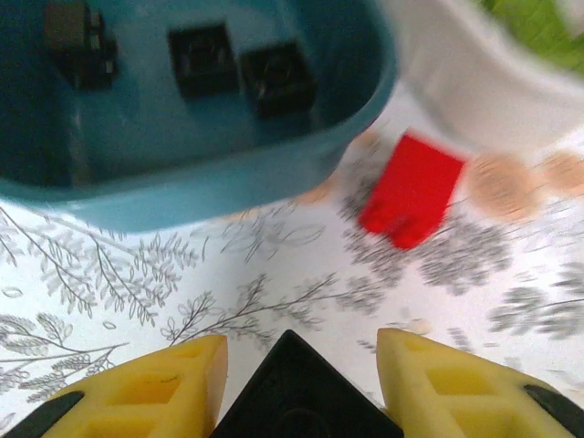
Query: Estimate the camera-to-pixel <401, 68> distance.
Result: 208 mm
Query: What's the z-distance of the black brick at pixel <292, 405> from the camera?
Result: 76 mm
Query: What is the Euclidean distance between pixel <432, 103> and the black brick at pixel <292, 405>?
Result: 177 mm
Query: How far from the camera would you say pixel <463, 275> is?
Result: 172 mm
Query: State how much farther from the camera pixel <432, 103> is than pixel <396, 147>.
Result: 37 mm
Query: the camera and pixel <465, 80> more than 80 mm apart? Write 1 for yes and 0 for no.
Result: 1
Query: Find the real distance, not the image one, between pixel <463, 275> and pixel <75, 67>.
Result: 219 mm
